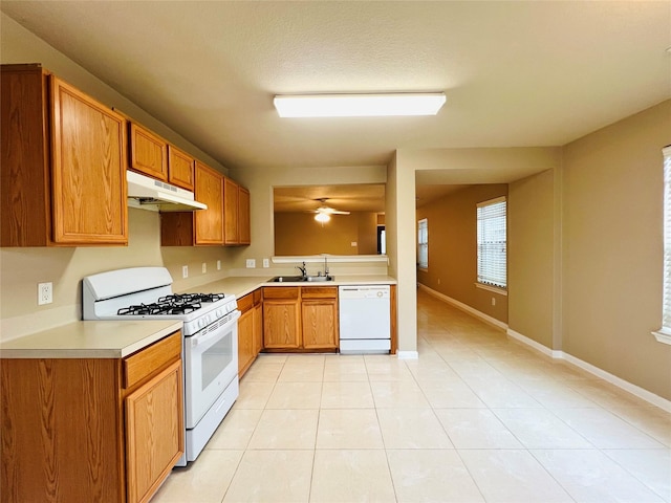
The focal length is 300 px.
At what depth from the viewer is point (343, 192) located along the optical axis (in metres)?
6.14

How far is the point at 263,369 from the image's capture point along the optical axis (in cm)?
322

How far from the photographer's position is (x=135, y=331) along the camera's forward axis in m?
1.56

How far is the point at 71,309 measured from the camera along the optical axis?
1.78 m

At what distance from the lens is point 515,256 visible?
4.14m

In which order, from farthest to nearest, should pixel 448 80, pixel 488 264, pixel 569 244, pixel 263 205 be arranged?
pixel 488 264
pixel 263 205
pixel 569 244
pixel 448 80

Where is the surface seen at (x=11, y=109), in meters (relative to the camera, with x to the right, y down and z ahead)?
(-1.43, -0.63, 1.34)

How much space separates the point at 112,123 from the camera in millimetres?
1717

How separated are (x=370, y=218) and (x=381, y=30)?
8223mm

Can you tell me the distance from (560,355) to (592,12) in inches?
130

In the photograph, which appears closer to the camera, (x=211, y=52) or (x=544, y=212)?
(x=211, y=52)

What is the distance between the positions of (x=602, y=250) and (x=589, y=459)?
1.92 m

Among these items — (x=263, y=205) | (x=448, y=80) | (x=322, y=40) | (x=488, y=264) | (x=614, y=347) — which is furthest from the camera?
(x=488, y=264)

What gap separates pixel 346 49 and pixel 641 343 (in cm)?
322

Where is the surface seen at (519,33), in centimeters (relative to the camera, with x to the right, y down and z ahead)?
(96, -114, 158)

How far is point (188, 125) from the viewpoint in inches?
108

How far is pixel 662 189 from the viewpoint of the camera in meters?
2.38

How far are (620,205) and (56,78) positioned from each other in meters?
4.02

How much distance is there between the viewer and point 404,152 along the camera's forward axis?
3.46 m

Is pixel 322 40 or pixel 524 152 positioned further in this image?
pixel 524 152

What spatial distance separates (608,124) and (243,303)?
3.79 meters

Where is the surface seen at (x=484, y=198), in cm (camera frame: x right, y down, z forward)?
(256, -91, 523)

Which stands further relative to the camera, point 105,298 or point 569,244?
point 569,244
